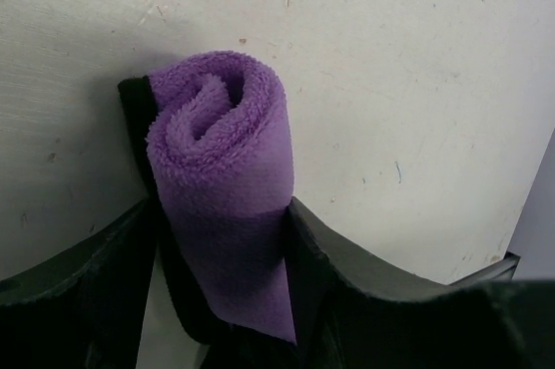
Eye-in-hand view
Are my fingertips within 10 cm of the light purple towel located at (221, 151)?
Yes
